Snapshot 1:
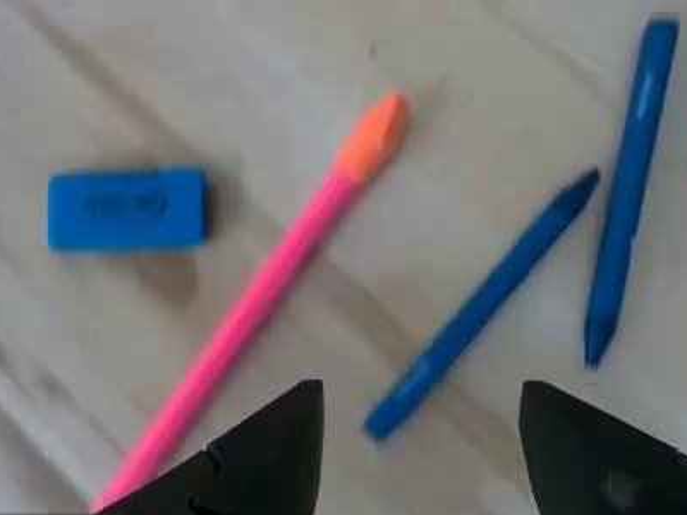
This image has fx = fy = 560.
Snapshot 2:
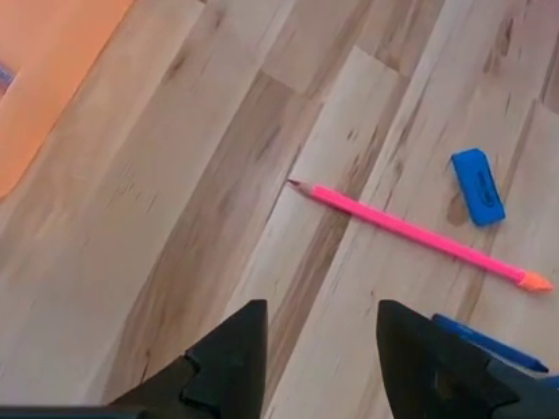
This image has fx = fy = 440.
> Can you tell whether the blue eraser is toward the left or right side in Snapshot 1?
Left
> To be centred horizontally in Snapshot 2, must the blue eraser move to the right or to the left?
Left
